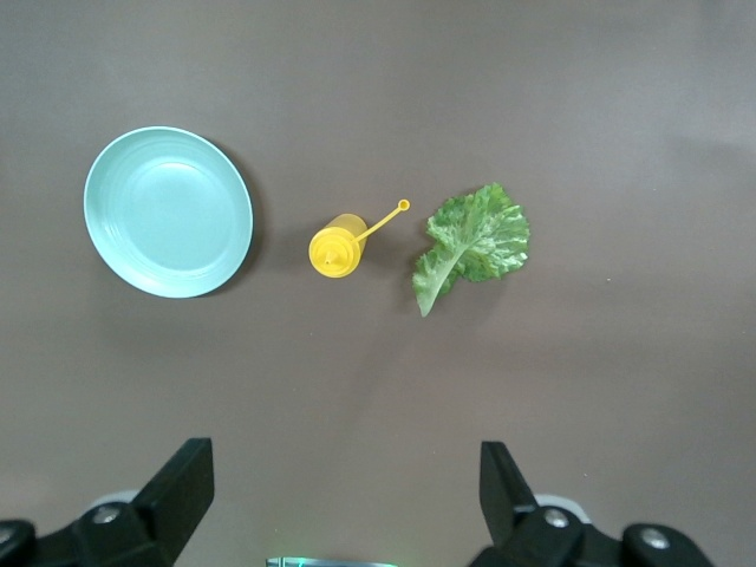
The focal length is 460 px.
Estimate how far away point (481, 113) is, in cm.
52.3
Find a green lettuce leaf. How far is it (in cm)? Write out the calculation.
Location: (478, 229)
Opposite edges: (416, 268), (522, 214)
Size in pixels = sqrt((522 - 416)^2 + (268 - 214)^2) = 119 px
True size: about 14.2 cm
Distance = focal length * true size / size in pixels = 460 * 14.2 / 119 = 54.9 cm
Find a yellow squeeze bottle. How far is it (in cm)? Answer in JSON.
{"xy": [337, 247], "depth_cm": 41.0}
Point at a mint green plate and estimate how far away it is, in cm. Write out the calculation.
Location: (167, 200)
Opposite edges: (104, 149), (230, 275)
Size in pixels = sqrt((230 - 104)^2 + (275 - 149)^2) = 178 px
True size: about 19.9 cm
Distance = focal length * true size / size in pixels = 460 * 19.9 / 178 = 51.4 cm
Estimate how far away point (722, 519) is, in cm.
65.2
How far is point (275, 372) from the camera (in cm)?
60.6
